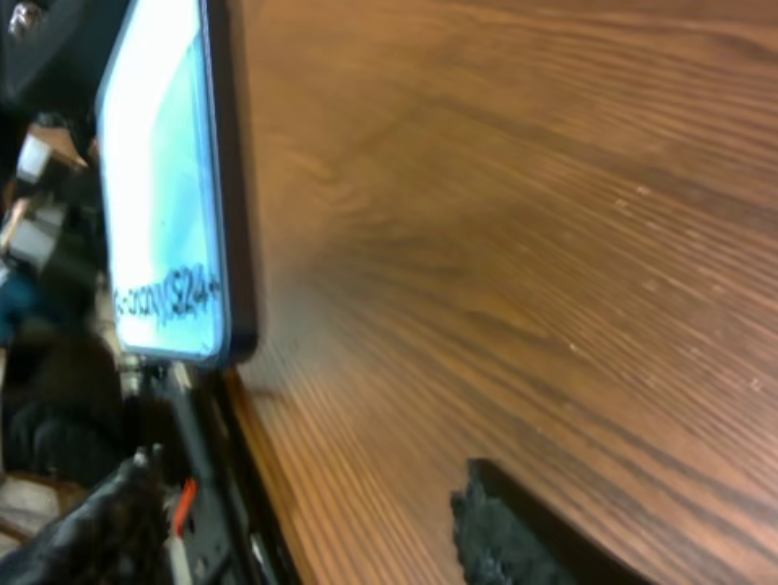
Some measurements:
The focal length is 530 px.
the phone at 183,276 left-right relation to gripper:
left
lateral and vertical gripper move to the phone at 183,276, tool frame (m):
left by 0.027 and up by 0.031
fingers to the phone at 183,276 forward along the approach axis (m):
0.021
